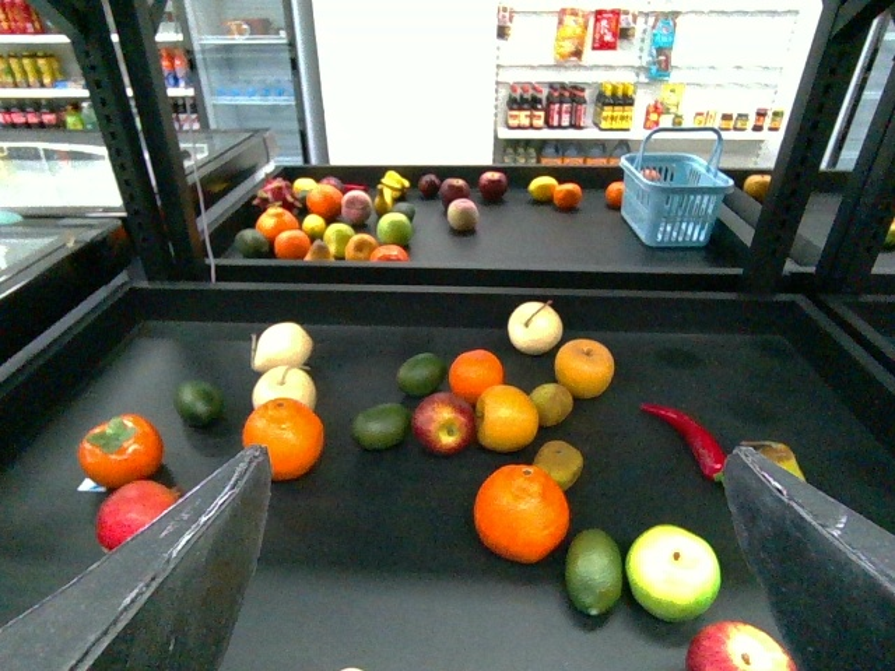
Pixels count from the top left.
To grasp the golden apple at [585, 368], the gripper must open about 8.4 centimeters.
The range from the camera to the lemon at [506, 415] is 68.7 centimeters.
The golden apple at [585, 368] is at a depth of 78.5 centimeters.
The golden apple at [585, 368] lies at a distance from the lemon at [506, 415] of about 16.5 centimeters.
